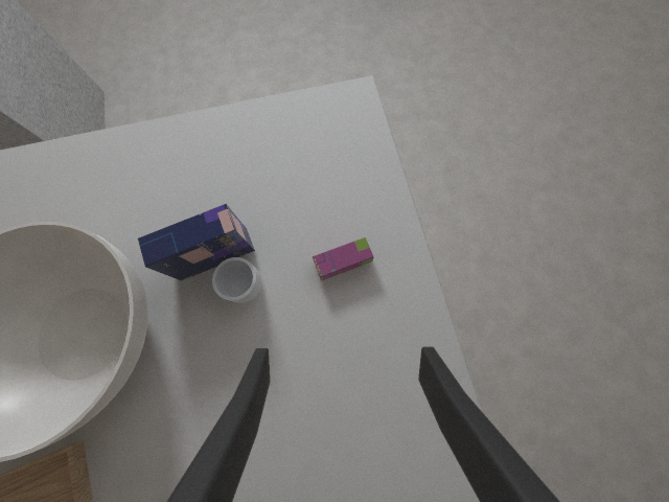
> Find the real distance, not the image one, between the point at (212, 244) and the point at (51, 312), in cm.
18.6
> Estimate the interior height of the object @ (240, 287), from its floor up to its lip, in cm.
2.2
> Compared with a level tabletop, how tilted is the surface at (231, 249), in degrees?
90
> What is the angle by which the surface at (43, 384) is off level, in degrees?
33
